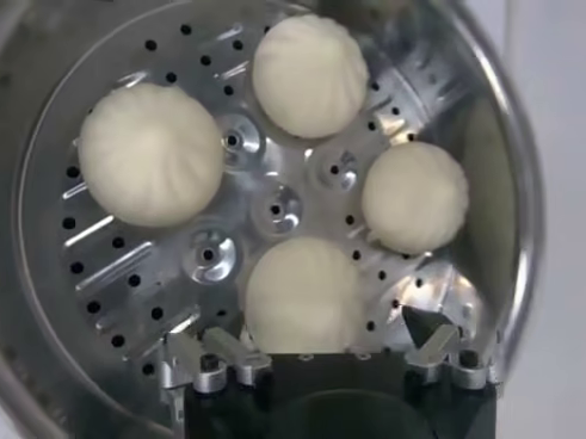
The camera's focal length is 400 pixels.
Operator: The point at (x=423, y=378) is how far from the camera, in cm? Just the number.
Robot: 14.6
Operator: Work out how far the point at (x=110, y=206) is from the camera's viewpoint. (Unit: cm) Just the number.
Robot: 20.8
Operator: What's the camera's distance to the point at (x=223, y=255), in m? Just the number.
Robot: 0.245
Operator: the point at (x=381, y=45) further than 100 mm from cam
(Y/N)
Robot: Y.
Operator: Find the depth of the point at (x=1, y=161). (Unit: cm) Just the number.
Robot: 18.9
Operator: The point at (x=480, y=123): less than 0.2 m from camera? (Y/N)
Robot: N.
